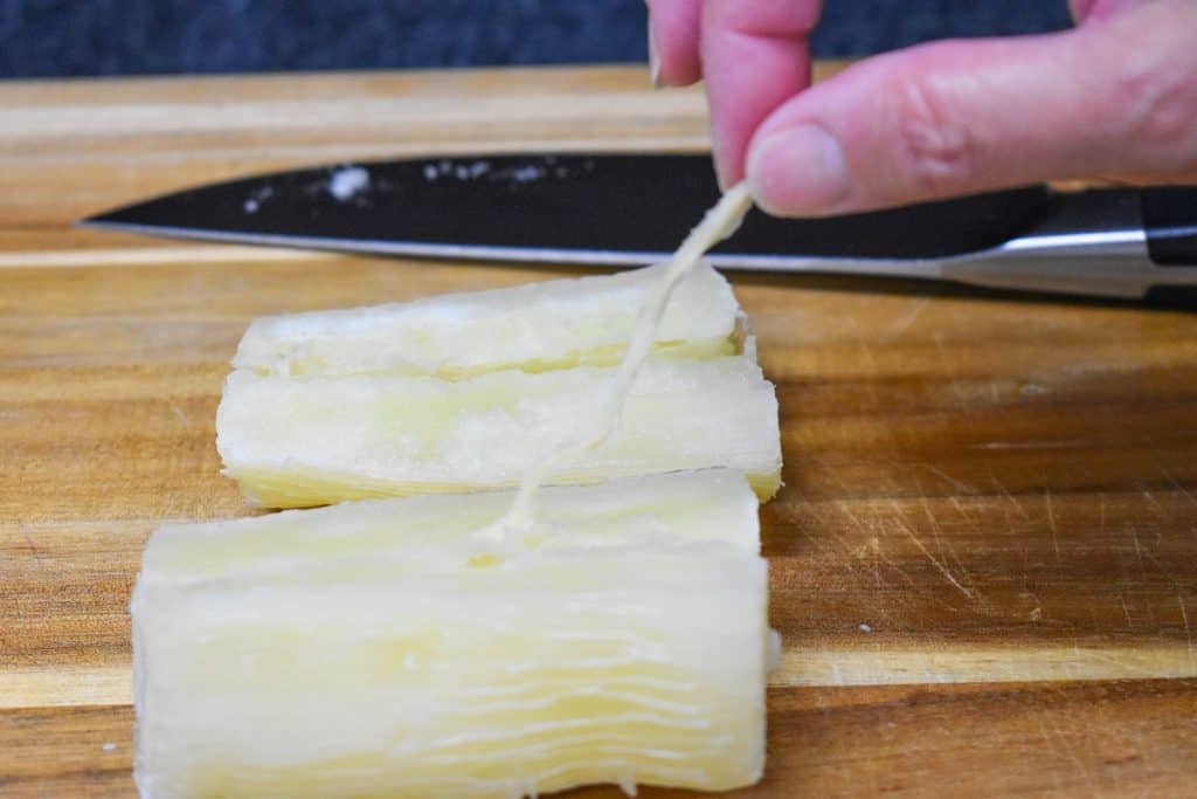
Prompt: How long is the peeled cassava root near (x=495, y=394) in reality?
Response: 8.5 cm.

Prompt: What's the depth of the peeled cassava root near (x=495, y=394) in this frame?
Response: 29.7 cm.

